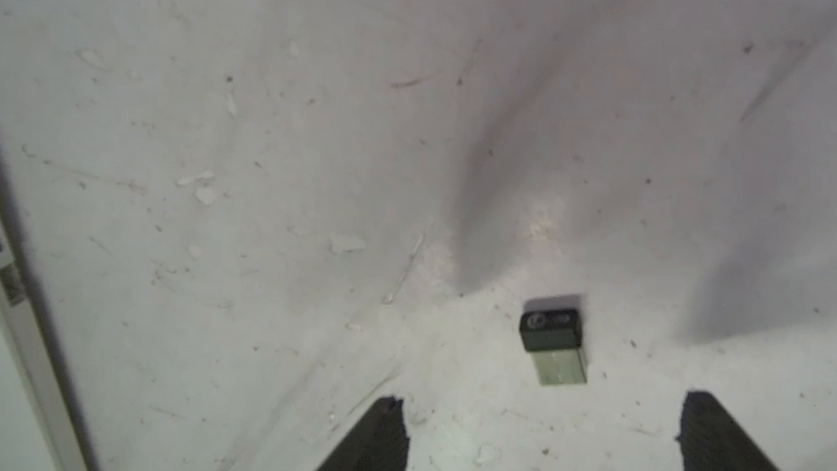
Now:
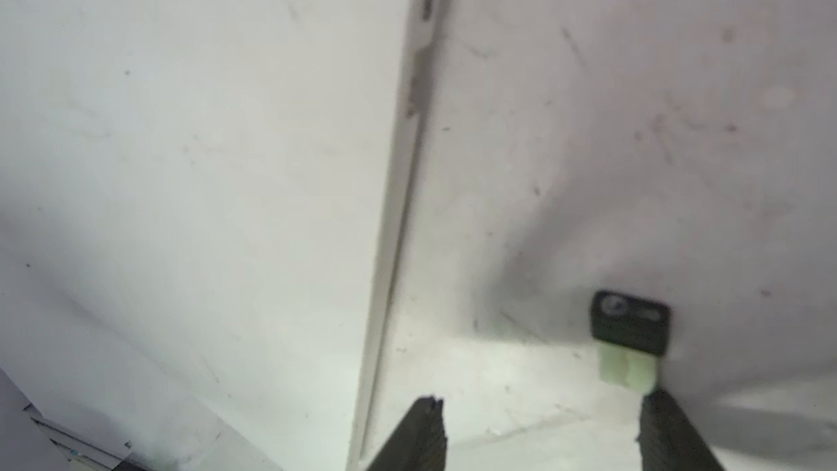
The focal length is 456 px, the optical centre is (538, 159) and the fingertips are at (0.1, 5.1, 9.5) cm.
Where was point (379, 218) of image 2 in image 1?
[24, 391]
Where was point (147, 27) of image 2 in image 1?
out of view
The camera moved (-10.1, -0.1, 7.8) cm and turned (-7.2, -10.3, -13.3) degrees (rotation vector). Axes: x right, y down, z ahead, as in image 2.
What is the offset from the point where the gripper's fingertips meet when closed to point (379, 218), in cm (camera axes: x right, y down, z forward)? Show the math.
In image 1: (24, 391)
Lens distortion: small
Corrected for the turn = (24, 391) rotated by (7.2, 10.3, 13.3) degrees = (169, 203)
Shift in x = 169 − 379 = -210 px
Pixels from centre = 169 − 538 = -369 px
Depth = (focal length × move right − pixels from centre × move ahead) / shift = (456 × (-10.1) − (-369) × 7.8) / (-210) = (-4605.6 − (-2878.2)) / (-210) = -1727.4 / (-210) = 8.2 cm
Right of the camera = (x − centre x) × depth / focal length = (379 − 538) × 8.2 / 456 = -2.9 cm
Down from the camera = (y − centre y) × depth / focal length = (218 − 159) × 8.2 / 456 = 1.1 cm
Offset = (right, down, depth) − fingertips = (-2.9, 1.1, 8.2) − (0.1, 5.1, 9.5) = (-3.0, -4.0, -1.3) cm
Between the fingers? no
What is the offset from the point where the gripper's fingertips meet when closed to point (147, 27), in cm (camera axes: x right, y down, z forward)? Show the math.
In image 1: out of view, so can't triangulate
Estimated depth ≈ 8.5 cm
Right of the camera ≈ -7.3 cm
Down from the camera ≈ -2.3 cm
Offset = (right, down, depth) − fingertips = (-7.3, -2.3, 8.5) − (0.1, 5.1, 9.5) = (-7.4, -7.4, -1.0) cm
Between the fingers? no
